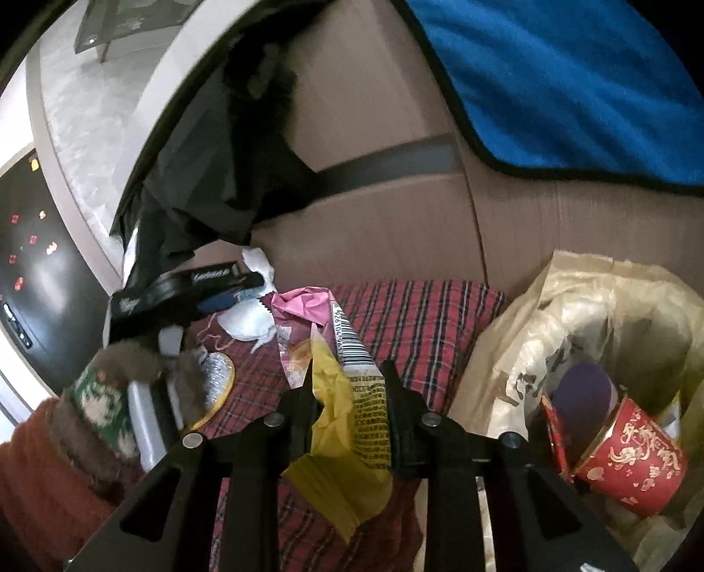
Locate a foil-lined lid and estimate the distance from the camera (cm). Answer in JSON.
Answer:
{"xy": [217, 383], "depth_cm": 23.2}

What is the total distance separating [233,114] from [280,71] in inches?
1.79

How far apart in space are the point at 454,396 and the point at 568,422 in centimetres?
11.1

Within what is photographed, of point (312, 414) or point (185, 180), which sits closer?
point (312, 414)

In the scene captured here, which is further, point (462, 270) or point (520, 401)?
point (462, 270)

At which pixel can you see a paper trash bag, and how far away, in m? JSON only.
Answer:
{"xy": [572, 317], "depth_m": 0.135}

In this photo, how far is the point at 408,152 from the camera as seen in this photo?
0.563ft

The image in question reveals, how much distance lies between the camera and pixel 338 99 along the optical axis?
158 millimetres

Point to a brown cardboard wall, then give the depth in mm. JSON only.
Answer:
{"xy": [387, 229], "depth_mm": 224}

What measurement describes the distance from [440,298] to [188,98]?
0.321 meters

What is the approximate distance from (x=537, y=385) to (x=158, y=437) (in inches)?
10.51

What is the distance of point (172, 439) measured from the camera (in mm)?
156

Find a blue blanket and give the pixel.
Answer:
[572, 88]

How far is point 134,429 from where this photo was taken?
137 mm

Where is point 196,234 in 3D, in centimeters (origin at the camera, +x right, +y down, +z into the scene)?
(-21.1, -8.7, 32.2)

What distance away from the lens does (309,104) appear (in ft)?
0.554

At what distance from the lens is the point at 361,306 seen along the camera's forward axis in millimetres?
250

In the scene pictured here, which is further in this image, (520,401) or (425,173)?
(425,173)

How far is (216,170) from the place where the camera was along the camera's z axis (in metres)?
0.206

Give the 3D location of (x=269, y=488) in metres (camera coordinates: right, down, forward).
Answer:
(-0.020, 0.046, 0.052)

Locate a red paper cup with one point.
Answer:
[634,458]

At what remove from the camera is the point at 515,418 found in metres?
0.117
